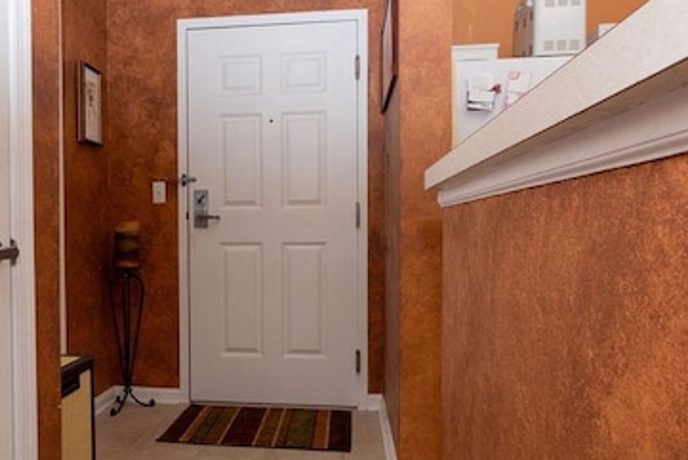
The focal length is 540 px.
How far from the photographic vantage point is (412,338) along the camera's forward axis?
2068 mm

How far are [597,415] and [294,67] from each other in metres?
2.75

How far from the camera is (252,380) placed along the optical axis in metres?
2.95

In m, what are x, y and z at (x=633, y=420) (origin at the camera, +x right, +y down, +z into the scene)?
(0.21, 0.14, 0.42)

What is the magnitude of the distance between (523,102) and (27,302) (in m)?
1.12

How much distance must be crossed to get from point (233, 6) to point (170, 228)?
4.21ft

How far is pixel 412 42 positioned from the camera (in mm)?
2053

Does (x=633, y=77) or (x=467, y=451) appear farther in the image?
(x=467, y=451)

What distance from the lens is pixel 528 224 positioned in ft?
2.06

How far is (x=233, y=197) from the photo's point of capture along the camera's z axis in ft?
9.76

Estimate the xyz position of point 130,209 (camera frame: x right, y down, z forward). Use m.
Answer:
(-1.24, -0.12, 2.96)

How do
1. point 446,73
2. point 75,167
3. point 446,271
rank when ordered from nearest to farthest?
point 446,271 < point 446,73 < point 75,167

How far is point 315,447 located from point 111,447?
92 centimetres

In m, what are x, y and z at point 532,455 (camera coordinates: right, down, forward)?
(0.20, 0.24, 0.60)

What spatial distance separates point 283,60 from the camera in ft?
9.74

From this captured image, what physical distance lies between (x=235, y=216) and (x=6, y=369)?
1920mm

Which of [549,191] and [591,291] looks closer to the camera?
[591,291]

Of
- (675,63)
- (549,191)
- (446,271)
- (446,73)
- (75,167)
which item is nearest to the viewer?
(675,63)

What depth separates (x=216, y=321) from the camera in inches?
117

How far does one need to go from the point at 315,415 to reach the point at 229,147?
5.01 feet

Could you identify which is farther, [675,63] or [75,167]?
[75,167]

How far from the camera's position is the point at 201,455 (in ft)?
7.35

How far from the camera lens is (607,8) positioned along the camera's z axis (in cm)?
379
